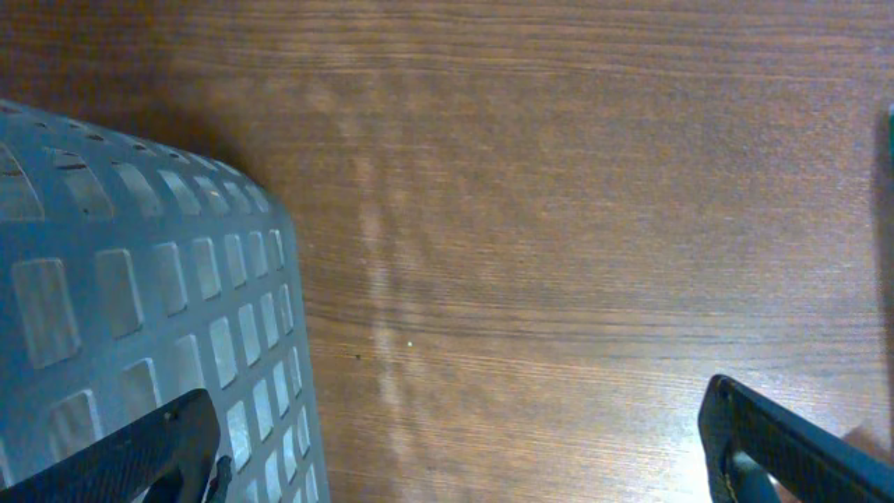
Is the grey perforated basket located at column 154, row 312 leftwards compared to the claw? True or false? True.
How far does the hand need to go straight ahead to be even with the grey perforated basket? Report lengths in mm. 53
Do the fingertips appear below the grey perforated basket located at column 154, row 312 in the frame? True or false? True.
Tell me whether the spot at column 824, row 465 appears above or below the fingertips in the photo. Below.
